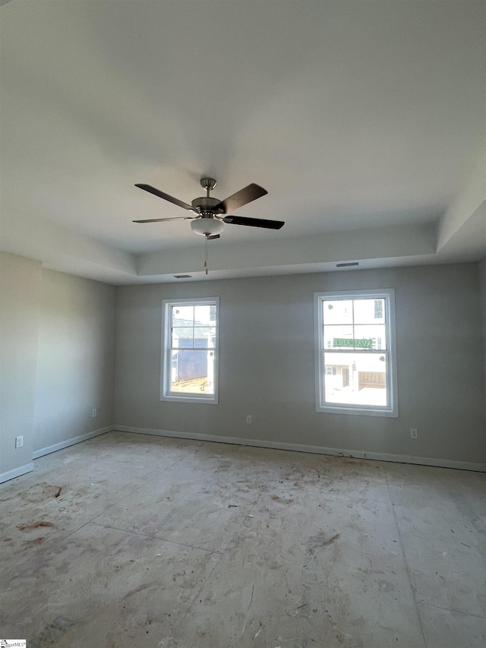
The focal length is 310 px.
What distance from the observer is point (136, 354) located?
5383mm

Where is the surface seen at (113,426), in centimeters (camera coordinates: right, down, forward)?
(-227, 180, 542)

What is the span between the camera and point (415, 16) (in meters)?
1.26

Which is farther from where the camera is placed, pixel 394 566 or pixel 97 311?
pixel 97 311

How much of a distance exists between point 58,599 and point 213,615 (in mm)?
934

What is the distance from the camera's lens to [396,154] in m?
2.19

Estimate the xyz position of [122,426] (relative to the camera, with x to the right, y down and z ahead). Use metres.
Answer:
(-2.09, 1.78, 5.37)

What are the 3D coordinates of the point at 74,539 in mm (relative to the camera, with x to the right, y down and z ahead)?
(-1309, 1671, 2391)

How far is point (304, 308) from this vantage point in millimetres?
4508

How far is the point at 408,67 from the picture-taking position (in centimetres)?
149

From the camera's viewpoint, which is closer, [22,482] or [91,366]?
[22,482]

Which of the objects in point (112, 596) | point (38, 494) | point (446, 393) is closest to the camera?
point (112, 596)

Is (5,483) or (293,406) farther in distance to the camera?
(293,406)

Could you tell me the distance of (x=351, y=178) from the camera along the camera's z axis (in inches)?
99.6

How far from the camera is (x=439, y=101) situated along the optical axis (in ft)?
5.57

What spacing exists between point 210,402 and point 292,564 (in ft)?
9.53

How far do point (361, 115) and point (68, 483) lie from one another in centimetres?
421

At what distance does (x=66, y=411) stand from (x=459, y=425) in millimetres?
5309

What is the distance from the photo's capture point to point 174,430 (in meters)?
5.05

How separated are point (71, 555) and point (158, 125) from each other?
9.79 ft

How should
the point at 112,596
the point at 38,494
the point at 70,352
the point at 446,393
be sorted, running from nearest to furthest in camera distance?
the point at 112,596, the point at 38,494, the point at 446,393, the point at 70,352

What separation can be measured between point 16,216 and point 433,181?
12.6 ft

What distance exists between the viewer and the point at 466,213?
8.25 feet
